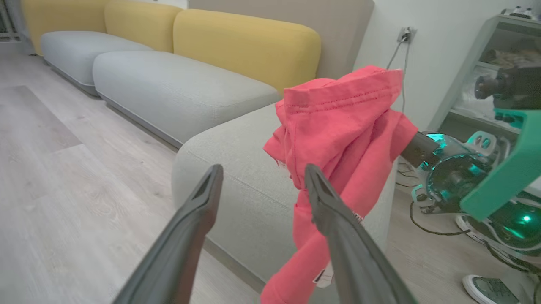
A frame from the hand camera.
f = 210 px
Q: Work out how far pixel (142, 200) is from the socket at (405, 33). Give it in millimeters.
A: 1667
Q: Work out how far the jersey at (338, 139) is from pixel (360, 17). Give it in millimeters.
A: 1401
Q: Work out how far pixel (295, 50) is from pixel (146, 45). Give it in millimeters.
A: 1502
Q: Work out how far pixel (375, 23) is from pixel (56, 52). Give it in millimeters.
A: 2430
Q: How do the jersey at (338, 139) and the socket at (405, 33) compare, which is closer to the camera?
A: jersey
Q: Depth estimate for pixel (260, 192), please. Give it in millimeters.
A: 454
